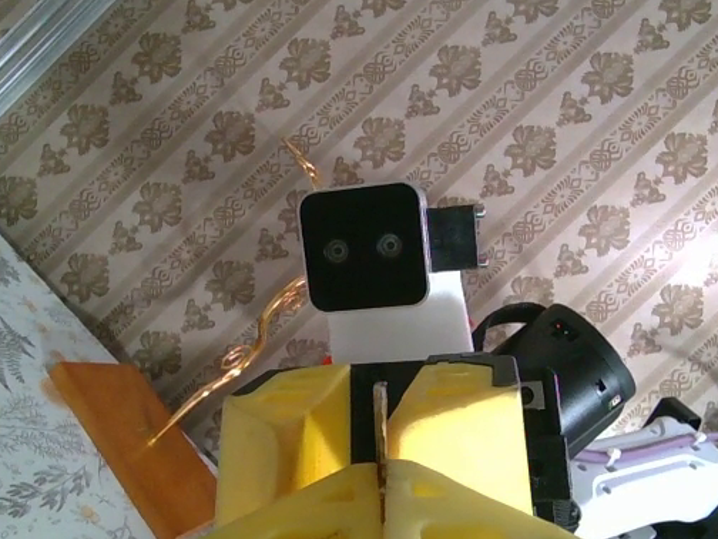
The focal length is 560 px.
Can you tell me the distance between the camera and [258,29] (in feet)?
2.402

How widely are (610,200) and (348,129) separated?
1.151 ft

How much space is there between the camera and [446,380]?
13.4cm

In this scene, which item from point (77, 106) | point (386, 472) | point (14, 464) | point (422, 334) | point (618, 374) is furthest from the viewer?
point (77, 106)

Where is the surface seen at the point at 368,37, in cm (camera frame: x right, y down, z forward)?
(1.2, -29.9, 72.5)

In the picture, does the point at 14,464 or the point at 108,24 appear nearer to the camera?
the point at 14,464

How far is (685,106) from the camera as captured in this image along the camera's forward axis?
702 millimetres

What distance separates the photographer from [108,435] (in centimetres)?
53.8

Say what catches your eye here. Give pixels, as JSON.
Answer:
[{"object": "thin metal strip", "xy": [379, 431]}]

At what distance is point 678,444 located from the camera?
14.79 inches

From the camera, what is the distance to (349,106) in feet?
2.385

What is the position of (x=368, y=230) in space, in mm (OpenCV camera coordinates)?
(3, -13, 188)

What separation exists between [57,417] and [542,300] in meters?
0.564

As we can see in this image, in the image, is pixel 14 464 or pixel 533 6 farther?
pixel 533 6

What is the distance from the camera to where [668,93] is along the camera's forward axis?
0.703 m

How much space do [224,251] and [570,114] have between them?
0.482m

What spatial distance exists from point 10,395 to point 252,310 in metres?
0.299

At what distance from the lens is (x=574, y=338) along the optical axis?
24.3 centimetres
